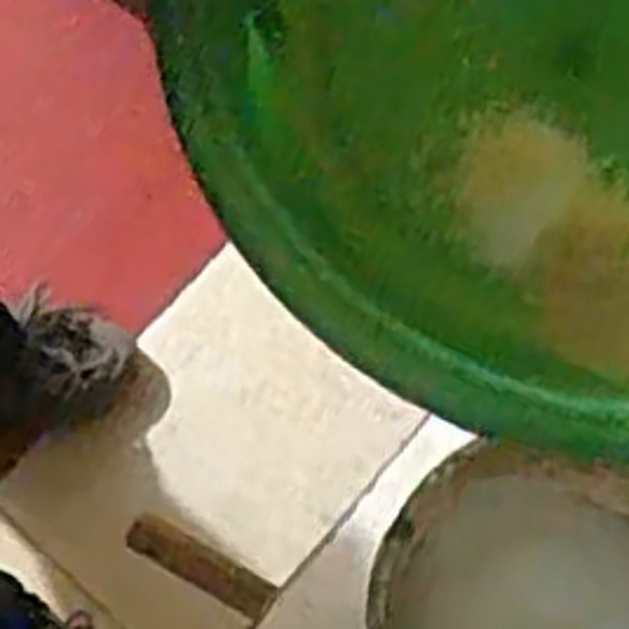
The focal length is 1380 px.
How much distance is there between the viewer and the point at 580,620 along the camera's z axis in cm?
53.3

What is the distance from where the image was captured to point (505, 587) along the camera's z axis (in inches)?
21.46

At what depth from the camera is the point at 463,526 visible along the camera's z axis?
554 millimetres

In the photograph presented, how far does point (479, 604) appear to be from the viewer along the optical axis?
547 mm

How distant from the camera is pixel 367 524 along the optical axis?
577mm

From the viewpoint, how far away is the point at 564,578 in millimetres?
536

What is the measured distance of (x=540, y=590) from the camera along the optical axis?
0.540 meters
